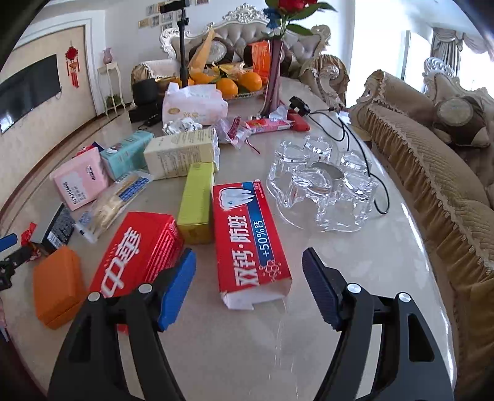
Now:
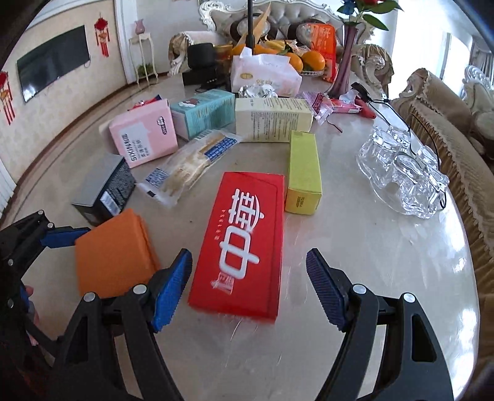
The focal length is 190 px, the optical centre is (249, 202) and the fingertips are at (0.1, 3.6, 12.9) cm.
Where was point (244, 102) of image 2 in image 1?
[155, 143]
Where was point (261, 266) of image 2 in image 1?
[124, 291]
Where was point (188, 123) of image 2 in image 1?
[112, 168]
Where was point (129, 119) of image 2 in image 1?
[67, 169]
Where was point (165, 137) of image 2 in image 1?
[94, 182]
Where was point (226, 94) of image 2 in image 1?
[145, 135]
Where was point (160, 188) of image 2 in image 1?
[87, 227]
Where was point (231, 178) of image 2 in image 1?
[130, 218]
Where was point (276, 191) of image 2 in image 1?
[158, 228]
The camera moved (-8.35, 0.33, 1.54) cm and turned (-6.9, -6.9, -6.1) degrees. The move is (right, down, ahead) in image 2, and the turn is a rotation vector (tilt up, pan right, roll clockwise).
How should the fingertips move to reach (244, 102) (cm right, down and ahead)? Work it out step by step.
Match in image 1: (155, 143)
Lens distortion: too large to triangulate
Depth by eye ≈ 21.1 cm
Right of the camera ≈ -0.6 cm
Down from the camera ≈ -12.2 cm
Offset = (right, down, depth) - fingertips = (-0.6, -12.2, 21.1) - (0.1, 3.6, 12.9) = (-0.7, -15.8, 8.2) cm
Between the fingers? no
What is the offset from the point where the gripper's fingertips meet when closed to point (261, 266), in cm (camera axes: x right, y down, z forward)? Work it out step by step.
Match in image 1: (124, 291)
Lens distortion: too large to triangulate
Depth by eye ≈ 9.6 cm
Right of the camera ≈ 0.6 cm
Down from the camera ≈ 3.4 cm
Offset = (right, down, depth) - fingertips = (0.6, 3.4, 9.6) - (0.1, 3.6, 12.9) = (0.5, -0.2, -3.3) cm
Between the fingers? maybe
